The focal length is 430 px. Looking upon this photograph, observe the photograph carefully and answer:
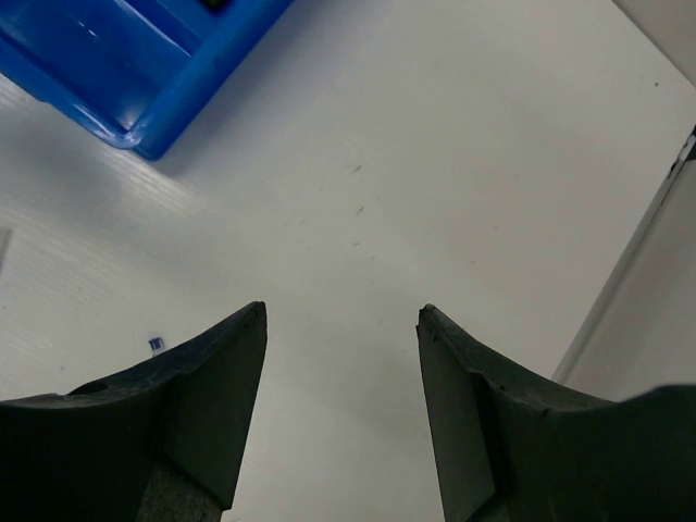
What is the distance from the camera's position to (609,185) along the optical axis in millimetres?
443

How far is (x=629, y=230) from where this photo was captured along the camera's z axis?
45.4cm

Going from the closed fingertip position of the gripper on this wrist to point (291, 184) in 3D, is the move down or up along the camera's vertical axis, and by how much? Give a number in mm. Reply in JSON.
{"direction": "up", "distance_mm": 81}

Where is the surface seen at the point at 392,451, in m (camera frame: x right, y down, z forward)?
(0.032, 0.183, 0.400)

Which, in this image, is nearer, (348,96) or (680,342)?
(348,96)

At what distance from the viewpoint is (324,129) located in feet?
1.19

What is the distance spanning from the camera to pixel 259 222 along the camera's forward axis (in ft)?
1.17

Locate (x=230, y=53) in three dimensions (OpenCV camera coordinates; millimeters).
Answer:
(-90, -144, 299)

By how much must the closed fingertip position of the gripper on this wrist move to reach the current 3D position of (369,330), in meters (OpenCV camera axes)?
(0.016, 0.046, 0.237)

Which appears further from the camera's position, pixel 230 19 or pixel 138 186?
pixel 138 186

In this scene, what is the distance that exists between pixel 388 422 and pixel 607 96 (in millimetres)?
395

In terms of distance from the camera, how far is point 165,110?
10.11 inches

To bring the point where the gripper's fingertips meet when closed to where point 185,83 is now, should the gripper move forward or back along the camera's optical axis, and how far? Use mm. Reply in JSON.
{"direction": "forward", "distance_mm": 109}

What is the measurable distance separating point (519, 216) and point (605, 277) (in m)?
0.12

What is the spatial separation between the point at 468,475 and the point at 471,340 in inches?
1.37

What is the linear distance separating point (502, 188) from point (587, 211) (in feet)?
0.34

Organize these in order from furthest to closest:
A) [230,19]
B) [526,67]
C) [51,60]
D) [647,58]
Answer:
[647,58]
[526,67]
[51,60]
[230,19]

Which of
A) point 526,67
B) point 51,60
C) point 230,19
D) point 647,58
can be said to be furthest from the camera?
point 647,58

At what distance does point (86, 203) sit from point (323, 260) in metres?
0.19

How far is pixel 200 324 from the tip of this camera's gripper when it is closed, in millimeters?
238

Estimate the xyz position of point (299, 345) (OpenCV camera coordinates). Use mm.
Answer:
(-50, 76, 371)

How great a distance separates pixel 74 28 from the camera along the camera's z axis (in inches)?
12.18

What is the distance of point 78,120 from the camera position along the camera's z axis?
0.806ft

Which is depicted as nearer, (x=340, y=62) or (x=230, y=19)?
(x=230, y=19)

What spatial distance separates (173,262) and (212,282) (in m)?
0.03

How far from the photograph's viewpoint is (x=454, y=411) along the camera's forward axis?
0.09m

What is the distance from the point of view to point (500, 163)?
1.341 ft
